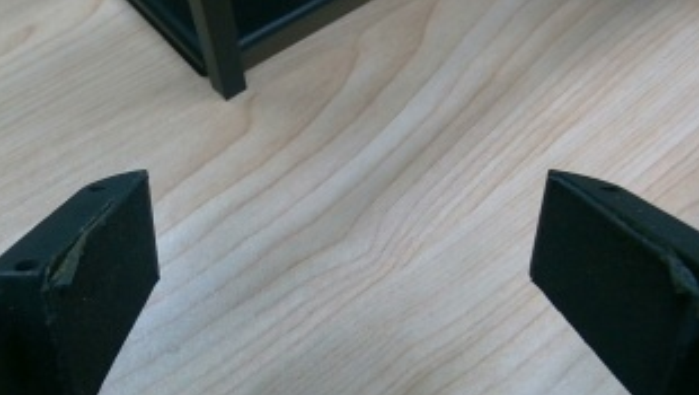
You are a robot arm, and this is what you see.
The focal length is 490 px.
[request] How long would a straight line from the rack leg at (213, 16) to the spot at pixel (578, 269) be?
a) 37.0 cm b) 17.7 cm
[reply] b
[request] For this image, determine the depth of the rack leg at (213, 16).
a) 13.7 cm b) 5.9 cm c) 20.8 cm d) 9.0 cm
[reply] c
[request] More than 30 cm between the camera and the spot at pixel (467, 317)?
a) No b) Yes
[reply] a
